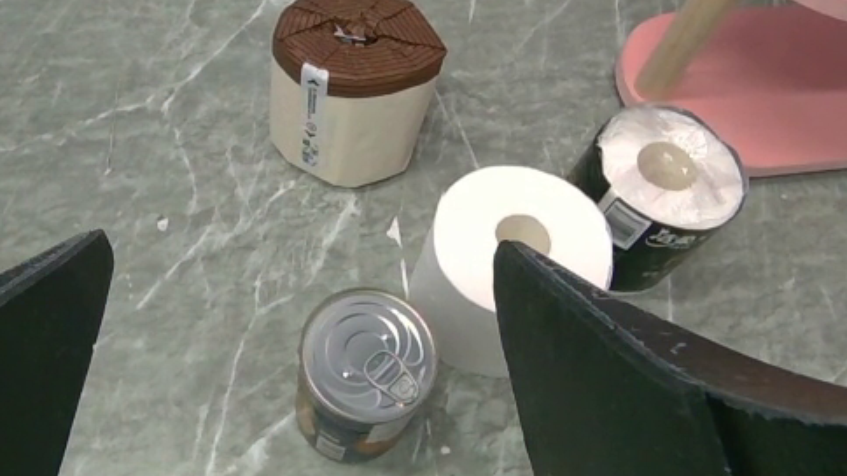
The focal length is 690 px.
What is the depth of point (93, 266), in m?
0.14
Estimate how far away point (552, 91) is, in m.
0.62
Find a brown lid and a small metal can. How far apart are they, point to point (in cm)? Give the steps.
Brown lid: at (377, 46), depth ~ 48.0 cm
Small metal can: at (366, 350), depth ~ 36.7 cm
Gap across the image ~ 18.4 cm
Depth gap = 48.0 - 36.7 = 11.3 cm
Distance = sqrt(gap across the image**2 + depth gap**2) = sqrt(18.4**2 + 11.3**2) = 21.6 cm
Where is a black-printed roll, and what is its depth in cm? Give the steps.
Position in the image: (665, 181)
Edge pixels: (597, 134), (697, 247)
Size in the image = sqrt((697 - 597)**2 + (247 - 134)**2) = 151 px
True size ~ 9.5 cm
Distance from the camera = focal length * true size / size in the image = 690 * 9.5 / 151 = 43.4 cm
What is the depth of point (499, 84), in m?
0.62
